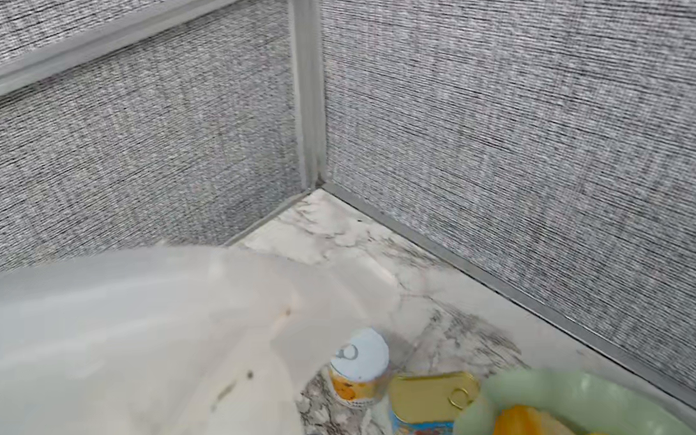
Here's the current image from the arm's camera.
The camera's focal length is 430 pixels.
The camera is separated from the flat gold-topped tin at (430, 404) by 51.8 centimetres.
Taking depth into account, the white lid at (358, 363) and the flat gold-topped tin at (430, 404) are 8.5 centimetres apart.
In camera coordinates, the white lid at (358, 363) has a depth of 53.6 centimetres.
The camera is separated from the surface at (629, 287) by 61.6 centimetres.
The range from the camera to the surface at (444, 134) is 69.0 centimetres.
In this image, the depth of the surface at (199, 129) is roughly 69.3 centimetres.
